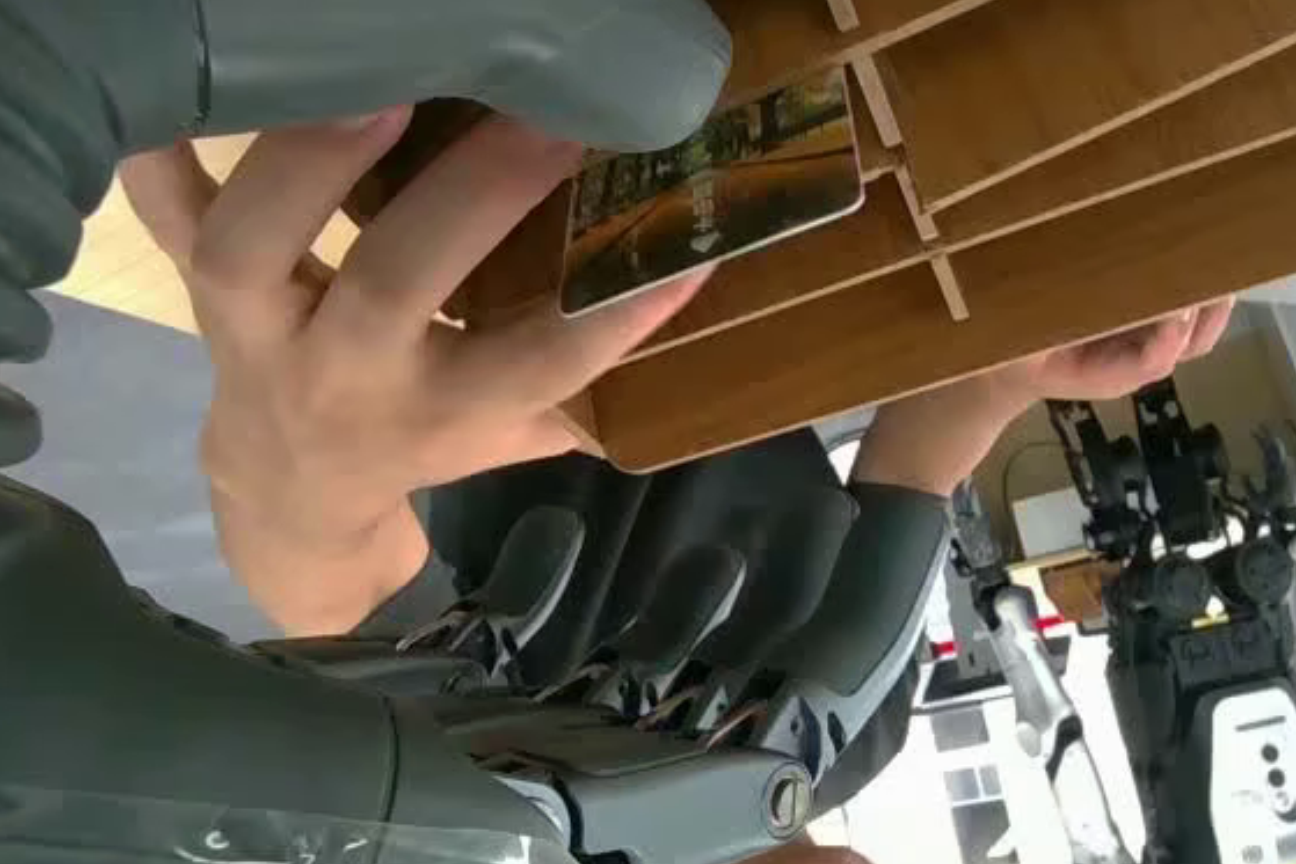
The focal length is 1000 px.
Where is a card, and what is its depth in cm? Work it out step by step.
Location: (712, 191)
Endpoints: (564, 244), (855, 135)
Size in pixels = sqrt((855 - 564)^2 + (244 - 135)^2) = 311 px
True size ≈ 5.3 cm
Distance = focal length * true size / size in pixels = 1000 * 5.3 / 311 = 17.0 cm
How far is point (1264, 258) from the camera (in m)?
0.207
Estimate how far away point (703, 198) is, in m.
0.169
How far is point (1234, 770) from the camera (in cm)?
176.1
